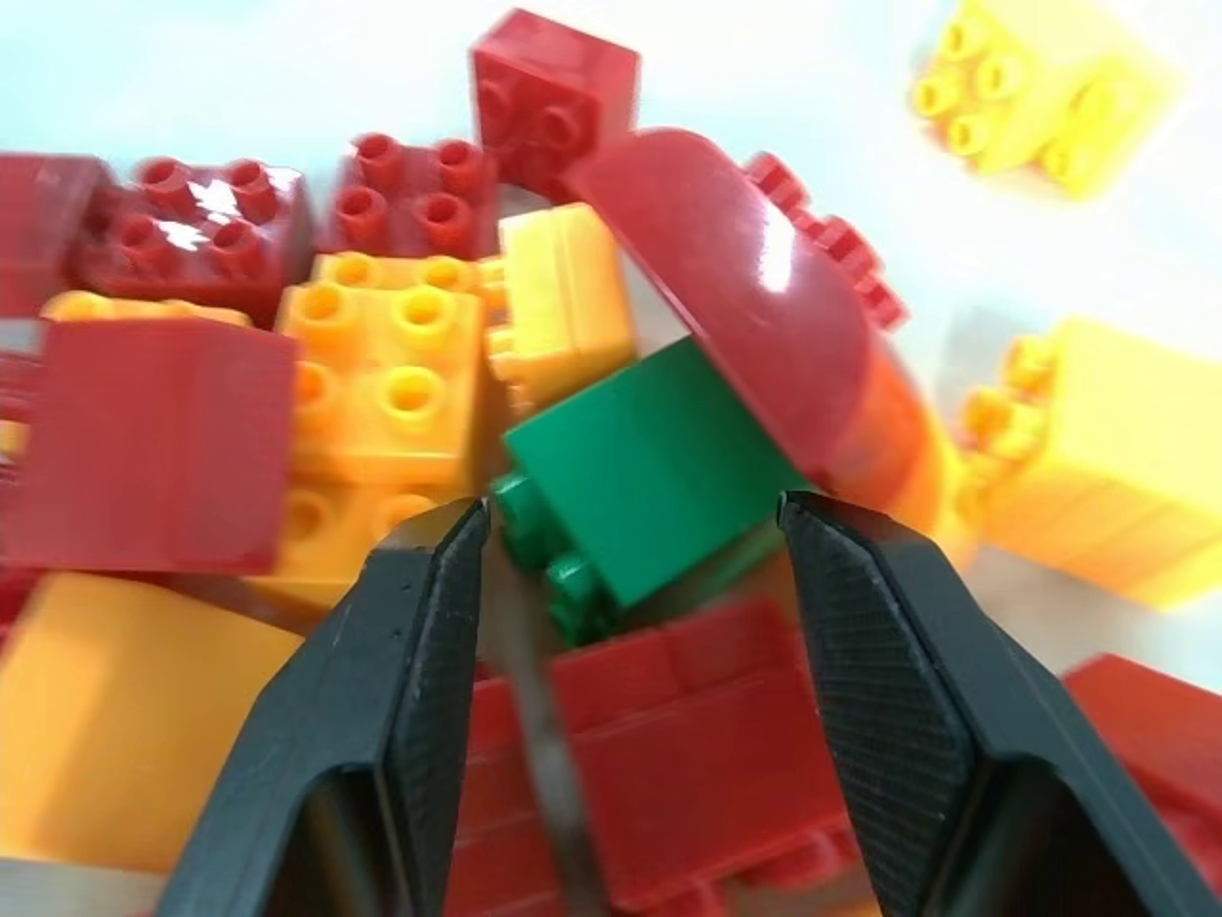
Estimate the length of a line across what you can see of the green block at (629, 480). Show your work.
Physical size ≈ 3.1 cm
Edges: (570, 397), (691, 566)
Size in the image = √((691 − 570)² + (566 − 397)²) = 208 px
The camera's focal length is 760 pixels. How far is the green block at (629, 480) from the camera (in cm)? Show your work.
Depth = focal length × physical size / size in the image = 760 × 3.1 / 208 = 11.3 cm
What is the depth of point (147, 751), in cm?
8.4
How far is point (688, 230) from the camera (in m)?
0.091
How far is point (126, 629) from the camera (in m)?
0.088
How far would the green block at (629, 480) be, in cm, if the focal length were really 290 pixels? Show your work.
Depth = focal length × physical size / size in the image = 290 × 3.1 / 208 = 4.3 cm
